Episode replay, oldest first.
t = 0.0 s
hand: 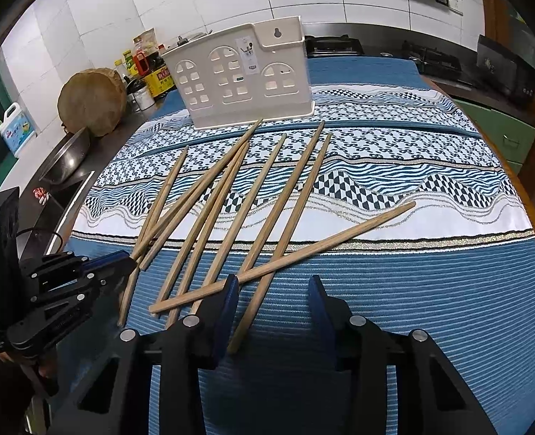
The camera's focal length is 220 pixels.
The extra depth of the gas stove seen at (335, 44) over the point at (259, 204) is 0.352 m.
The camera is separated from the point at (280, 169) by 0.223 m.
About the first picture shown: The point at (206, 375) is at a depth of 0.118 m.
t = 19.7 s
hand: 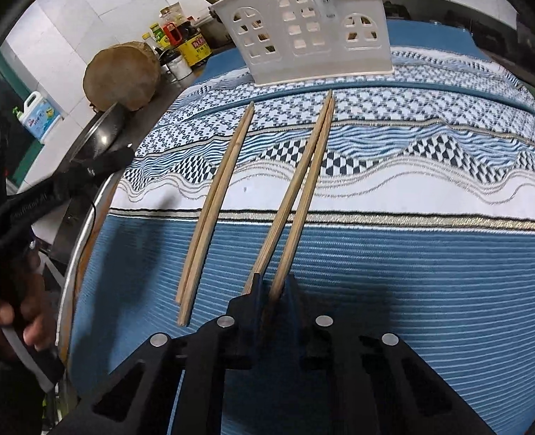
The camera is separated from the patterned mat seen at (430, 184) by 0.119 m.
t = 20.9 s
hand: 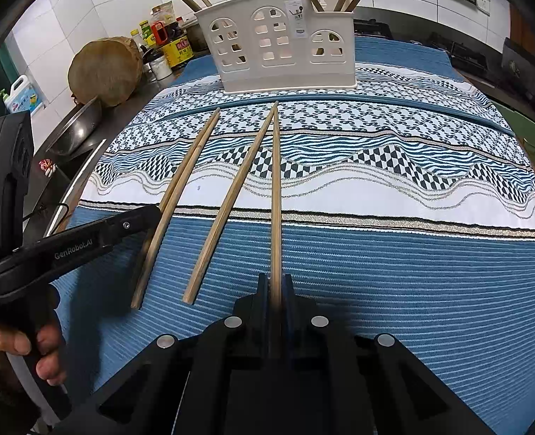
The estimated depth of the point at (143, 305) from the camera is 0.139 m.
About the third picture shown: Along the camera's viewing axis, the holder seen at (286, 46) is 0.200 m out.
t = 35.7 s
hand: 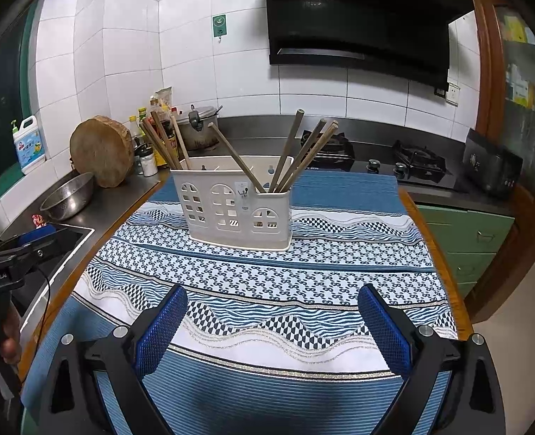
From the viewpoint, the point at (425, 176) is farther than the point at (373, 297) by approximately 0.562 m.
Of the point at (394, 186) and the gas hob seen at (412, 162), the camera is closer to the point at (394, 186).
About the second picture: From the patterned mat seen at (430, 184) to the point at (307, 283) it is 0.110 m.
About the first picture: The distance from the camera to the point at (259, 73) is 0.230 m.
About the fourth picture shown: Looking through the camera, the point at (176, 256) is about 0.365 m away.
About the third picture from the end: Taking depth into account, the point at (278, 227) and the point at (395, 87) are 0.205 m apart.
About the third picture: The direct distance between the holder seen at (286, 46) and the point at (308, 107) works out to 0.086 m.
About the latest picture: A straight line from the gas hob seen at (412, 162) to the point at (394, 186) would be 0.369 m long.
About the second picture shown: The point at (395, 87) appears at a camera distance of 0.178 m.
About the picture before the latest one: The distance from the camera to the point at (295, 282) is 0.127 m.
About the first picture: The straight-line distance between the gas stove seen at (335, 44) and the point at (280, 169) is 0.681 m.
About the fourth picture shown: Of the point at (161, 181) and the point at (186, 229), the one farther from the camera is the point at (161, 181).
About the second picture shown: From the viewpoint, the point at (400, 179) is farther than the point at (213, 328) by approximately 0.057 m.
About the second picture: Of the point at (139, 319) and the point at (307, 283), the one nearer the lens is the point at (307, 283).
